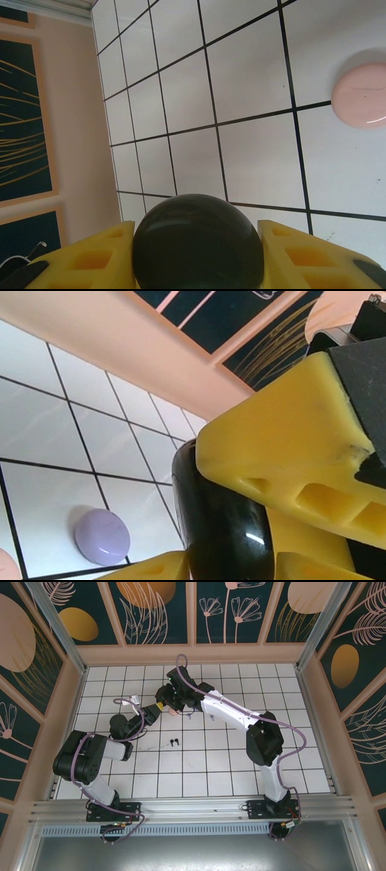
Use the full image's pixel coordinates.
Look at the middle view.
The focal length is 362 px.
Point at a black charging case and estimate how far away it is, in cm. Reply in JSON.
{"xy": [226, 544], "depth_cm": 8.0}
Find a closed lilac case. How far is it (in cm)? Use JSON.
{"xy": [102, 536], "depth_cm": 29.3}
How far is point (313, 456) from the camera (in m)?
0.069
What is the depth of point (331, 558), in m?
0.128
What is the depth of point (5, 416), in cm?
31.2
